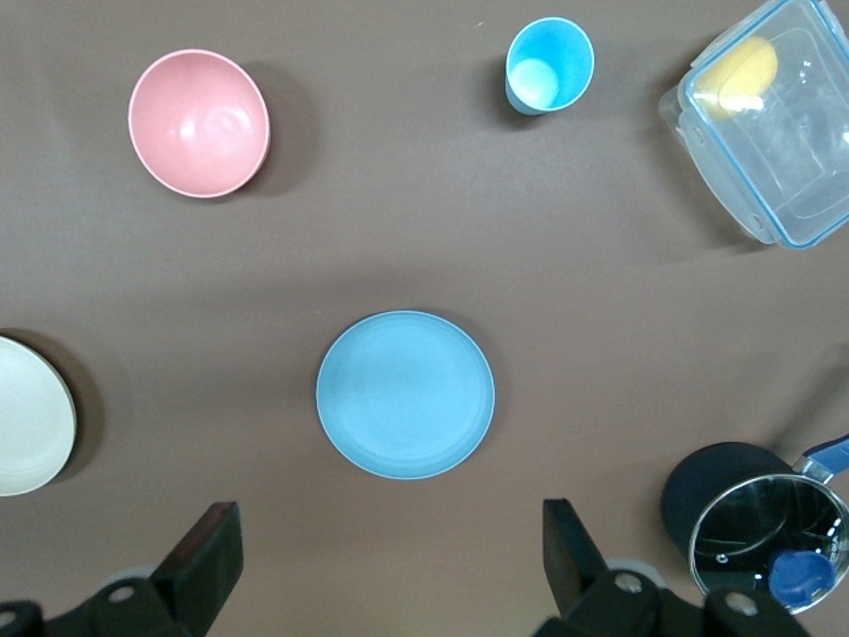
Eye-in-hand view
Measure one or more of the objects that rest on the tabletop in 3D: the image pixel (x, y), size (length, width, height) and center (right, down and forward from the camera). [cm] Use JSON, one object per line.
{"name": "blue cup", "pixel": [549, 64], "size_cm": [8.4, 7.5, 5.5], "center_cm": [11.9, -23.9, 50.0]}
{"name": "pink bowl", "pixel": [199, 124], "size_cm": [13.7, 12.5, 4.7], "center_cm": [-22.3, -19.4, 52.3]}
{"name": "blue plate", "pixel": [401, 394], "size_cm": [19.6, 18.9, 1.7], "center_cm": [-2.1, 8.8, 58.7]}

